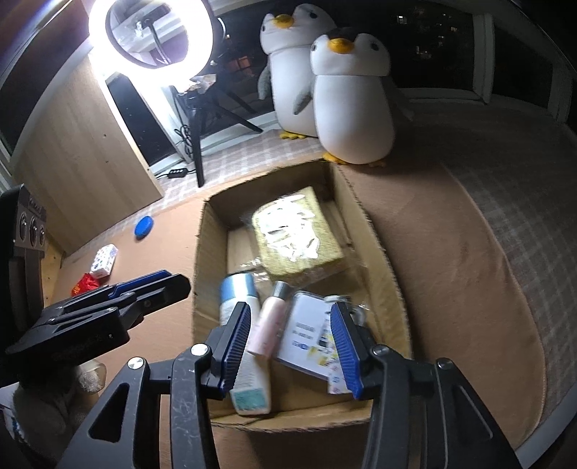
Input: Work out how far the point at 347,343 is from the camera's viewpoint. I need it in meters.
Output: Looks like 0.085 m.
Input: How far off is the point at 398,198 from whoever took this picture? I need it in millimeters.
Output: It's roughly 269 mm from the lens.
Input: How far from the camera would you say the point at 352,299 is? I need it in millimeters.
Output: The depth is 218 mm.
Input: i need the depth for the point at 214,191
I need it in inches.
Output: 15.1 in.
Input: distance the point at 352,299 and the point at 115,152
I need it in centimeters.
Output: Just about 52.6 cm.
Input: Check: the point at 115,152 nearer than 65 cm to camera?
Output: yes
